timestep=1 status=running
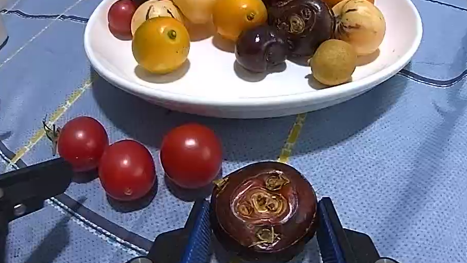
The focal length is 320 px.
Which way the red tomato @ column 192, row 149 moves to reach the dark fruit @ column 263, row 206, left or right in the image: right.
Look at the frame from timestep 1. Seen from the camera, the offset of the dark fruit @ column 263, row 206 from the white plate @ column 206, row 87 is 0.036 metres right, 0.053 metres down and 0.084 metres back.
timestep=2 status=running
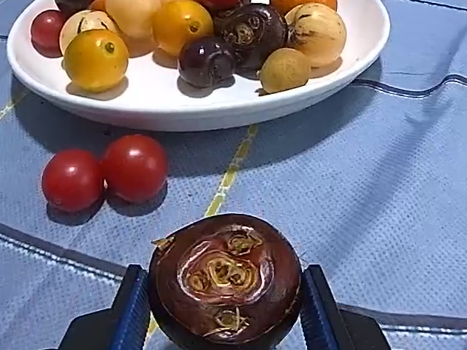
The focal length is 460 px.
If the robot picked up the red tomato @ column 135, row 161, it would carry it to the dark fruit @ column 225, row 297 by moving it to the right in the frame.
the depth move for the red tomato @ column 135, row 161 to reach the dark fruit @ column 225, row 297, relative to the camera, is closer
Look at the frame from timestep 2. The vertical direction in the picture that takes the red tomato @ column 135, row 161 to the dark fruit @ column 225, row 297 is down.
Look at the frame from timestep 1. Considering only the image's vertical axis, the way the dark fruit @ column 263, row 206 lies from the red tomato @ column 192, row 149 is down.
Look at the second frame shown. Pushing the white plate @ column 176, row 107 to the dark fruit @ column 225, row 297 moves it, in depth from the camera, closer
